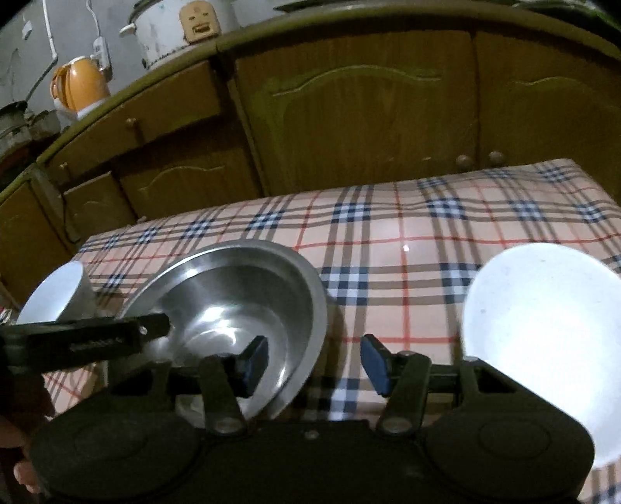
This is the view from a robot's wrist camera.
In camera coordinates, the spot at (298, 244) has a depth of 28.7 centimeters.
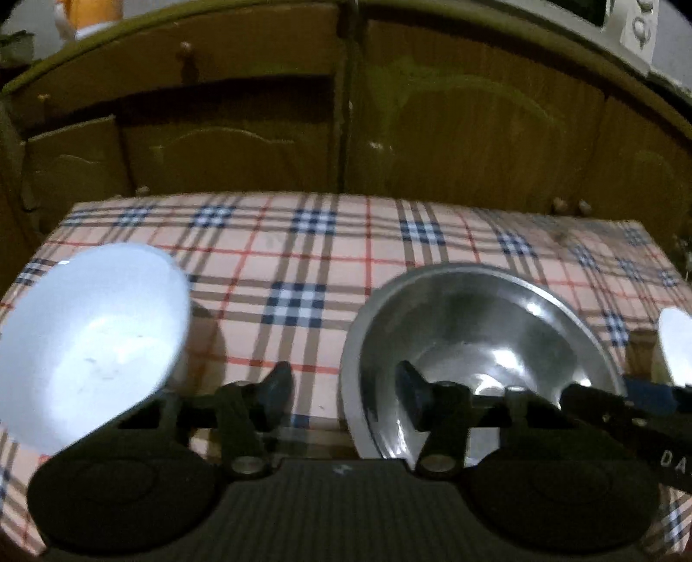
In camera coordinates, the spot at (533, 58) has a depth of 29.4 centimeters.
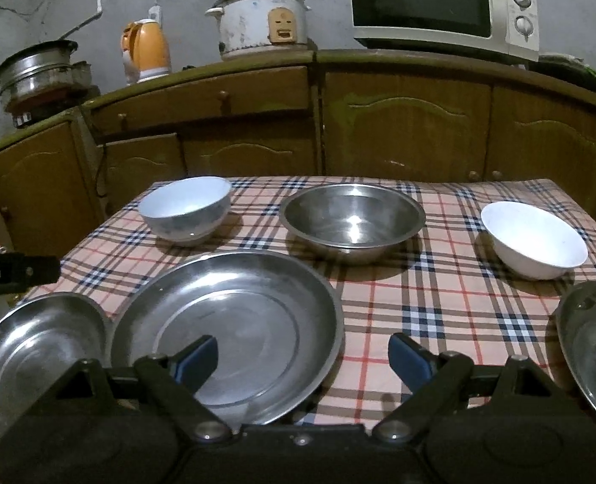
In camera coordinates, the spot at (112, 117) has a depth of 80.7 centimeters.
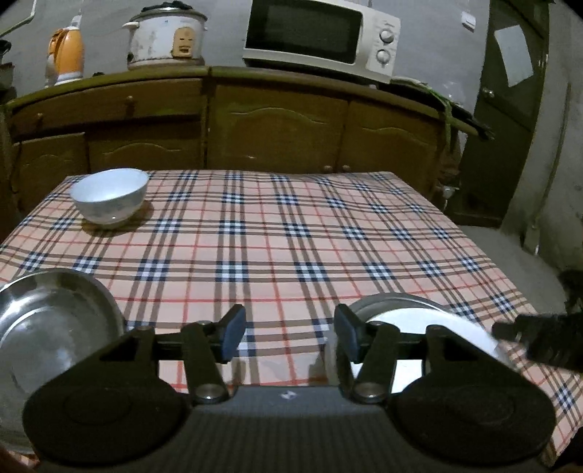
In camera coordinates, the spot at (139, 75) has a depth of 53.6 centimeters.
